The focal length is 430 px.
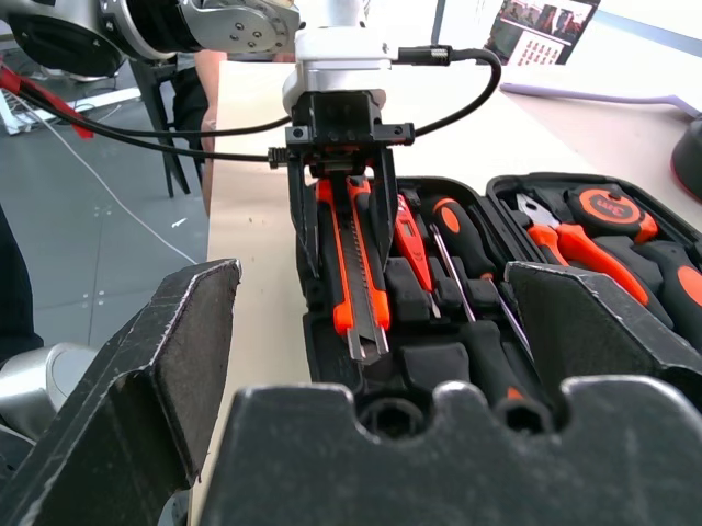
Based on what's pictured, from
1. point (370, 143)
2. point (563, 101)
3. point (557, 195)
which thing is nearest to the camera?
point (370, 143)

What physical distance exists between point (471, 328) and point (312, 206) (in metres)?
0.110

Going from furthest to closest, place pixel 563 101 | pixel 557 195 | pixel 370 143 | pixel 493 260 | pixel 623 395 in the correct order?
pixel 563 101, pixel 557 195, pixel 493 260, pixel 370 143, pixel 623 395

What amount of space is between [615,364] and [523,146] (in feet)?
1.553

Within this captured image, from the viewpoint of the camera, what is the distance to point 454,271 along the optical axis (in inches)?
10.86

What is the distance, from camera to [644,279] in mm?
279

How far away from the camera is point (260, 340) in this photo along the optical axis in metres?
0.255

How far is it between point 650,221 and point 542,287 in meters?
0.312

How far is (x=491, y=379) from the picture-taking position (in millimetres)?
216

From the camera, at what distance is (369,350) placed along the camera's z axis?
21.4cm

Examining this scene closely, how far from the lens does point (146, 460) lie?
0.201ft

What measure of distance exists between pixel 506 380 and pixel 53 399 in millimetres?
304

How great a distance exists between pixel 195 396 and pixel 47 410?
31.0 centimetres

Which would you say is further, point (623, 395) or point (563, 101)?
point (563, 101)

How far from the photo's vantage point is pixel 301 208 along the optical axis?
0.242 meters

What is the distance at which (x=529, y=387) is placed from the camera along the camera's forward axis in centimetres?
22.0

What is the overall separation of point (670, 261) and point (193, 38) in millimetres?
356

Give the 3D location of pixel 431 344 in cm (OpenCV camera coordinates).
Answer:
(4.7, 4.7, 23.8)

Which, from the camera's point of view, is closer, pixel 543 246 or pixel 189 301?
pixel 189 301

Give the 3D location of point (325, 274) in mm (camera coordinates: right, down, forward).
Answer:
(-11, 9, 241)

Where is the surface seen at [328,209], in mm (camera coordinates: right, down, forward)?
(-10, -29, 260)

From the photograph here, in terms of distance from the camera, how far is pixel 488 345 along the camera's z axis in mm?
230
